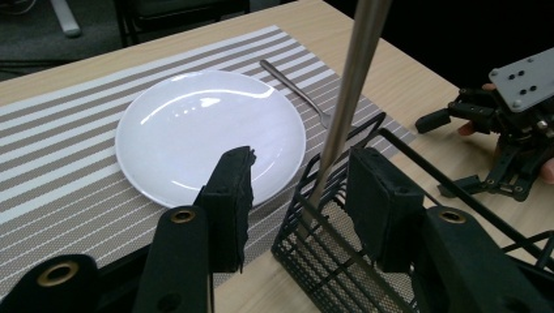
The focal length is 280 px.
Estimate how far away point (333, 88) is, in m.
0.406
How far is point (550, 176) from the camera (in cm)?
25.6
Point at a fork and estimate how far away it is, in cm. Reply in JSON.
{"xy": [269, 69], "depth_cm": 40.7}
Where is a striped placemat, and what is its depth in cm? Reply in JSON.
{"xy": [76, 211], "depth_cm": 25.6}
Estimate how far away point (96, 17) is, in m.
1.510
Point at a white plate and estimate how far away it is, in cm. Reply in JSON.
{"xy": [208, 112], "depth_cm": 34.1}
